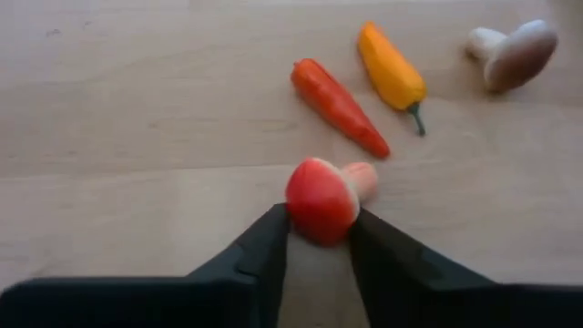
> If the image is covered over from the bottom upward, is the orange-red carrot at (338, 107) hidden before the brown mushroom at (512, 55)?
yes
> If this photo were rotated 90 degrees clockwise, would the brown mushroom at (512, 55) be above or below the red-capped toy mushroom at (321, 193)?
below
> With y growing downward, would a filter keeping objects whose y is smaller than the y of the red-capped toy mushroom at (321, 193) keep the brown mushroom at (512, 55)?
yes
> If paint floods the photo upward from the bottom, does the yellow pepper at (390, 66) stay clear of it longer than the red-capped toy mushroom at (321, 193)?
yes
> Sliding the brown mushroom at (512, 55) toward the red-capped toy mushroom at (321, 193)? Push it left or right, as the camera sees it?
left
